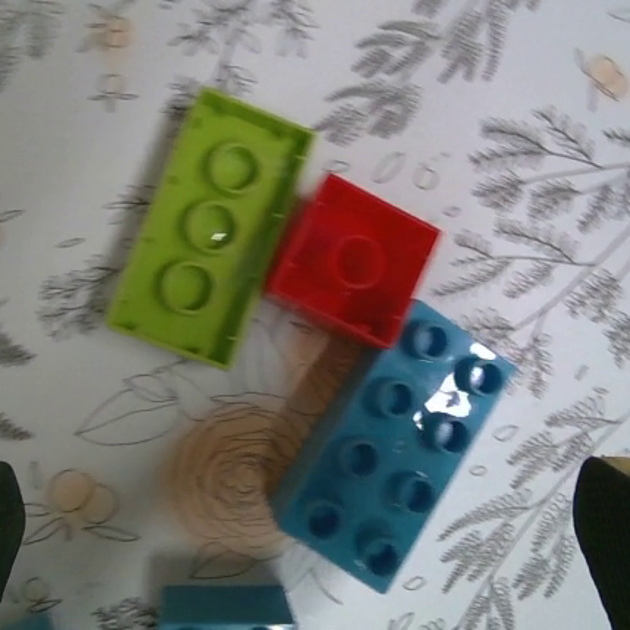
If the red brick at x=353, y=260 were pushed straight away from the lime brick at x=210, y=226, which way would it move from the camera's view, right or left? right
Scanning the image right to left, which of the blue brick at x=397, y=442 or the lime brick at x=210, y=226 would the arm reach last? the lime brick
